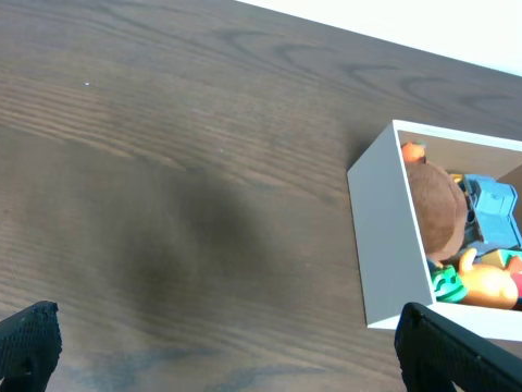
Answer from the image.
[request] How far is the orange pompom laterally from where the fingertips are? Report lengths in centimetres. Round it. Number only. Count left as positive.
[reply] -20
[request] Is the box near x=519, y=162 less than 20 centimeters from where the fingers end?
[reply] no
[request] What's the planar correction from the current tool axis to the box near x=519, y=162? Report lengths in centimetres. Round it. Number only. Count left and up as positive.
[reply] [-33, -7]
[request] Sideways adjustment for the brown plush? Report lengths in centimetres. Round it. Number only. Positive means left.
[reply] -20
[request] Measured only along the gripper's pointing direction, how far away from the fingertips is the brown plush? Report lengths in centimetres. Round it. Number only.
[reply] 23
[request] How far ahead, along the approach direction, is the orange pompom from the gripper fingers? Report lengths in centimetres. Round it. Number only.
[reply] 28
